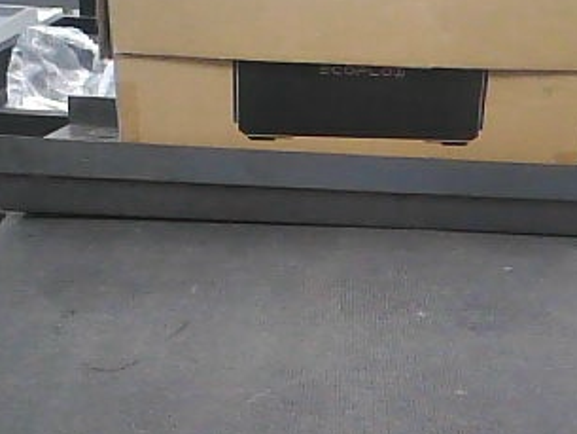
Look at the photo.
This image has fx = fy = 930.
The distance from the camera to the spot at pixel x=422, y=40 is 87.3 cm.
The camera's distance to the spot at pixel x=182, y=93 comes out to 90.5 cm.
Along the camera's viewing axis, the spot at pixel x=496, y=421 is 63.7 cm out.
The picture puts the spot at pixel x=246, y=124 at a depth of 91.5 cm.
